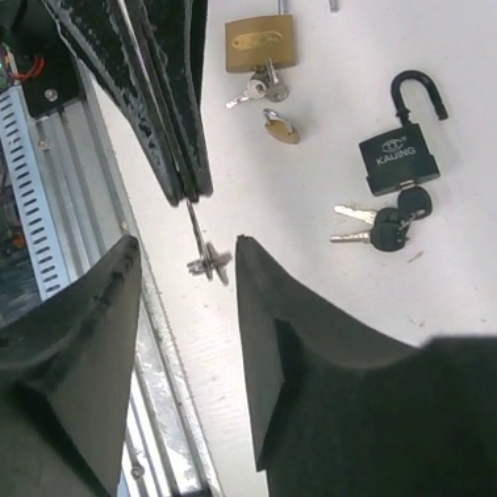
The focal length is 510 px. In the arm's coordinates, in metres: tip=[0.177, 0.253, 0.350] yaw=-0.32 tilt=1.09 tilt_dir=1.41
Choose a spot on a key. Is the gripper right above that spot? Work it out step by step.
Key: at (416, 204)
Going straight down, the gripper lands at: (302, 269)
Gap right in the image ≈ 0.097 m
Gap up in the image ≈ 0.052 m
Image right, in the arm's axes = (cos(yaw), sin(yaw)) = (cos(-0.32), sin(-0.32)) = (0.949, -0.315)
Image up, in the arm's axes = (-sin(yaw), cos(yaw)) = (0.315, 0.949)
Move = gap right × image right + gap up × image up = 0.097 × (0.949, -0.315) + 0.052 × (0.315, 0.949) = (0.108, 0.019) m
Goal = tip + move = (0.177, 0.253) + (0.108, 0.019) = (0.285, 0.272) m
Length of the move = √(0.108² + 0.019²) = 0.110 m
Lined up (within 0.02 m)? 0.110 ≥ 0.02, so no
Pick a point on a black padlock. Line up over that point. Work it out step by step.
Black padlock: at (400, 162)
Going straight down, the gripper lands at: (302, 269)
Gap right in the image ≈ 0.087 m
Gap up in the image ≈ 0.088 m
Image right, in the arm's axes = (cos(yaw), sin(yaw)) = (cos(-0.32), sin(-0.32)) = (0.949, -0.315)
Image up, in the arm's axes = (-sin(yaw), cos(yaw)) = (0.315, 0.949)
Move = gap right × image right + gap up × image up = 0.087 × (0.949, -0.315) + 0.088 × (0.315, 0.949) = (0.110, 0.056) m
Goal = tip + move = (0.177, 0.253) + (0.110, 0.056) = (0.287, 0.309) m
Length of the move = √(0.110² + 0.056²) = 0.123 m
Lined up already (within 0.02 m)? 0.123 ≥ 0.02, so no
